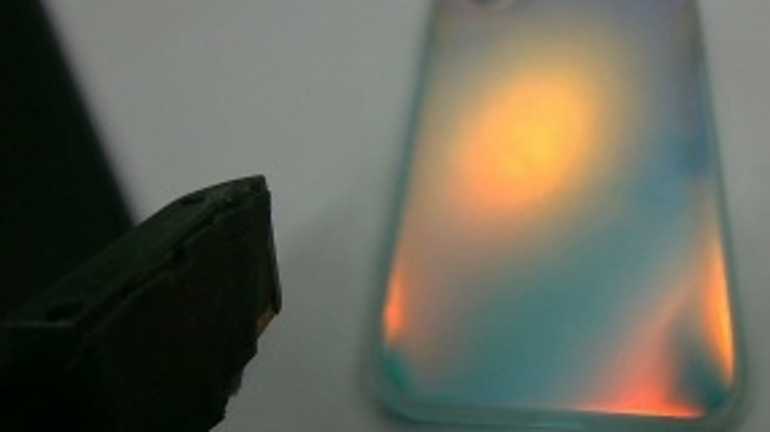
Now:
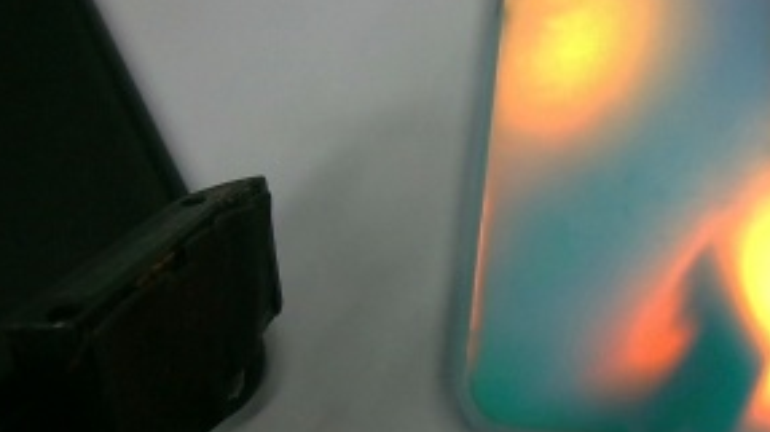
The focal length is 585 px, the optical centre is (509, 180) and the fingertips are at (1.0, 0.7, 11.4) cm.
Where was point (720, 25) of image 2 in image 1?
[626, 57]
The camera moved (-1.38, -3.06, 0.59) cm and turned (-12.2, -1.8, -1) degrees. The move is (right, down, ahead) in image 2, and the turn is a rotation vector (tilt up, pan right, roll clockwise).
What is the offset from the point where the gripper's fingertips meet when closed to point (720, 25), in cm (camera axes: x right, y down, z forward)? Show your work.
In image 1: (626, 57)
Lens distortion: small
Corrected for the turn = (626, 57) rotated by (12.2, 1.8, 1) degrees = (658, -80)
Parallax in y = -80 - 25 = -105 px
Pixels from centre = -80 - 180 = -260 px
Depth = (focal length × move down - pixels from centre × move ahead) / parallax = (585 × (-3.06) - (-260) × 0.59) / (-105) = (-1790.1 - (-153.4)) / (-105) = -1636.7 / (-105) = 15.6 cm
Right of the camera = (x - centre x) × depth / focal length = (720 - 509) × 15.6 / 585 = 5.6 cm
Down from the camera = (y - centre y) × depth / focal length = (25 - 180) × 15.6 / 585 = -4.1 cm
From the fingertips = (right, down, depth) - fingertips = (5.6, -4.1, 15.6) - (1.0, 0.7, 11.4) = (4.6, -4.8, 4.2) cm
Is that point where the fingertips would close? no
